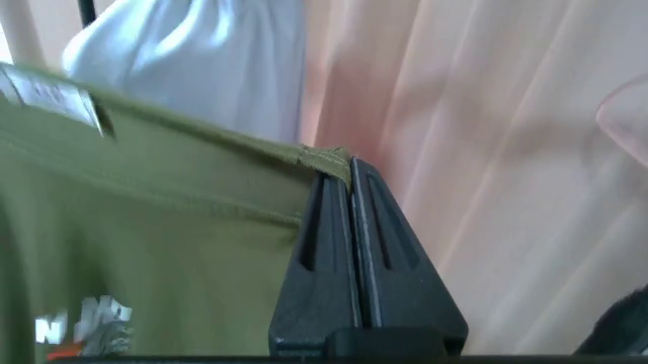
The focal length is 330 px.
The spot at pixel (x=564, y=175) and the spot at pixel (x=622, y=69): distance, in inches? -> Around 5.4 in.
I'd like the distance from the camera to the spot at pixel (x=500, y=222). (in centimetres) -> About 50.1 cm from the camera.
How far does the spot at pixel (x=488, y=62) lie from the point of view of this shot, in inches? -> Around 16.4 in.
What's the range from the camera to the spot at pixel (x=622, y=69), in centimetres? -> I'd say 36.1 cm.
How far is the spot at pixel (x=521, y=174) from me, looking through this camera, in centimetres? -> Estimated at 45.8 cm.
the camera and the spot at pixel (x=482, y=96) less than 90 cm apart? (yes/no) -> Yes
